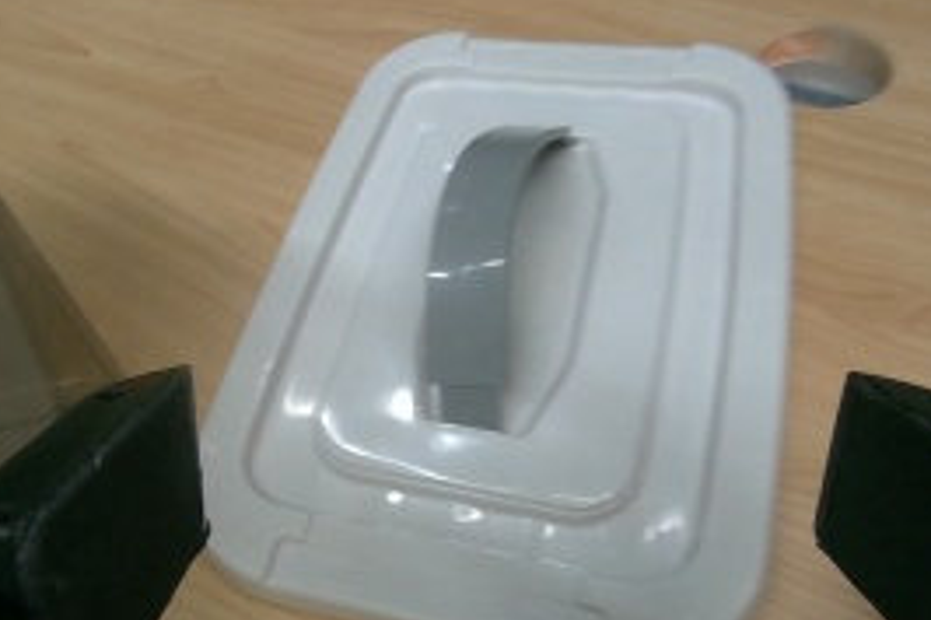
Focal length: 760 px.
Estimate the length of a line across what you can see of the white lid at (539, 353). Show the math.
Actual span ≈ 16.9 cm
Edges: (247, 331), (781, 372)
Span in pixels = √((781 − 247)² + (372 − 331)²) = 536 px
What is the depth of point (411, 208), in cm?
28.8
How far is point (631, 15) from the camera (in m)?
0.332
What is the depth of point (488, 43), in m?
0.320
